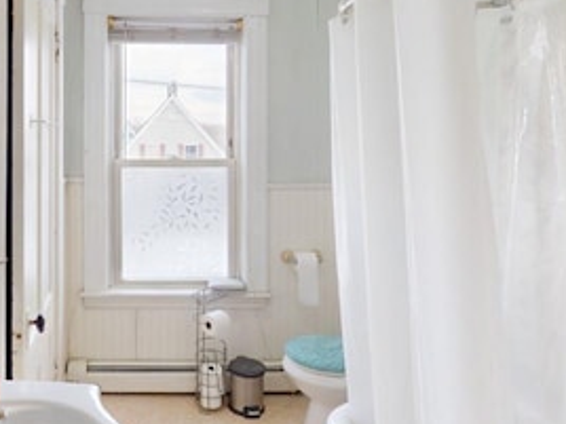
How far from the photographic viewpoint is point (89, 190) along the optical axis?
136 inches

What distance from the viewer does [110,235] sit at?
3567 mm

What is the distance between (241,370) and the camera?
11.1ft

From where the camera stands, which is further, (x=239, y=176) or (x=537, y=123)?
(x=239, y=176)

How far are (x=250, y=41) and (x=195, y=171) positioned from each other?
0.74 m

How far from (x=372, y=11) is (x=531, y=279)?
0.93 metres

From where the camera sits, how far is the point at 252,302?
3.66 meters

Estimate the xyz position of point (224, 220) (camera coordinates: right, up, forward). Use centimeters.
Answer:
(-33, -5, 374)

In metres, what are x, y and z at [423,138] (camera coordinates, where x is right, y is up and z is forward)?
(0.26, 0.14, 1.41)

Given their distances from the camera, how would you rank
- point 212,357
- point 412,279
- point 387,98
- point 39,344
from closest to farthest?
point 412,279, point 387,98, point 39,344, point 212,357

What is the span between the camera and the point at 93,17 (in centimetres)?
342

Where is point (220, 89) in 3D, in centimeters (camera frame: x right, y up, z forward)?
(-36, 67, 372)

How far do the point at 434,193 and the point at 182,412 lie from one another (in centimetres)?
234

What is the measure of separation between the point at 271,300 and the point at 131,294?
2.50ft

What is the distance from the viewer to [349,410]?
2113mm

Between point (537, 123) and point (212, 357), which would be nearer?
point (537, 123)

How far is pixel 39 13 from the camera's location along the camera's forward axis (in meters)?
2.63

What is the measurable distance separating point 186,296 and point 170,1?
1.55m

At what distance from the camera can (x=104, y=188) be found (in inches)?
137

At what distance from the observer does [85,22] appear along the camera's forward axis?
3.42m

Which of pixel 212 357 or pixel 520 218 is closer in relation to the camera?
pixel 520 218

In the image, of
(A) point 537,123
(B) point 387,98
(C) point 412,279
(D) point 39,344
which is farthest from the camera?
(D) point 39,344

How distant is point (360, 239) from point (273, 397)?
186cm
